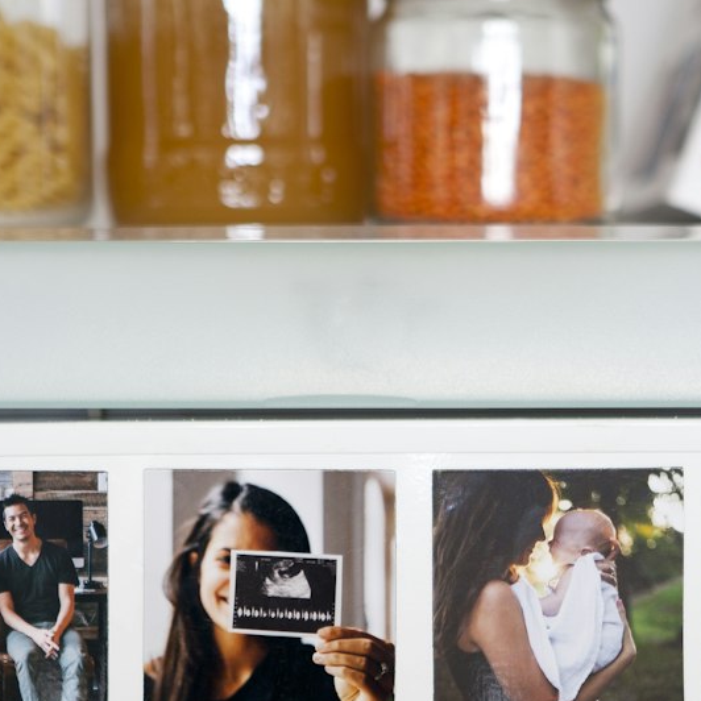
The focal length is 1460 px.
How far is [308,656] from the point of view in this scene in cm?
50

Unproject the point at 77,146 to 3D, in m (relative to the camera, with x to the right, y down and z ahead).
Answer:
(-0.13, -0.10, 0.70)

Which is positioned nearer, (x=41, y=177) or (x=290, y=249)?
(x=290, y=249)

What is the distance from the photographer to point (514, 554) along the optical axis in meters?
0.50

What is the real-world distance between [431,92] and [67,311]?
242 mm

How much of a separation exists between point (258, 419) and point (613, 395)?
130 millimetres

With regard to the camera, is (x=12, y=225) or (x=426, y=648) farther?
(x=12, y=225)

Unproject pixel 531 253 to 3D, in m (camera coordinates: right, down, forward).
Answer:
(0.07, -0.03, 0.53)

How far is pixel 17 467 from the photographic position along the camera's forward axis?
19.9 inches

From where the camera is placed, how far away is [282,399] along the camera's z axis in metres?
0.53

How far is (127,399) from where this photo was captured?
1.73ft

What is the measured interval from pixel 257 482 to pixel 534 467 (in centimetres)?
10

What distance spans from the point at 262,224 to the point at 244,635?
0.83 feet

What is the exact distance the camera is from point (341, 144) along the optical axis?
2.37 feet

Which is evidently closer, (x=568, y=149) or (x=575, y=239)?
(x=575, y=239)

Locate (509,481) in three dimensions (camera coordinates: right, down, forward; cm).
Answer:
(6, 5, 50)

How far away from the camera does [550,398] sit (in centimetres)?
53

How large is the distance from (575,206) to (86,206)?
24 centimetres

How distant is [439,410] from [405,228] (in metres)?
0.08

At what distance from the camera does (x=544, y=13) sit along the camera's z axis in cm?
71

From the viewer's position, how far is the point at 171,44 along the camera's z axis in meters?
0.71
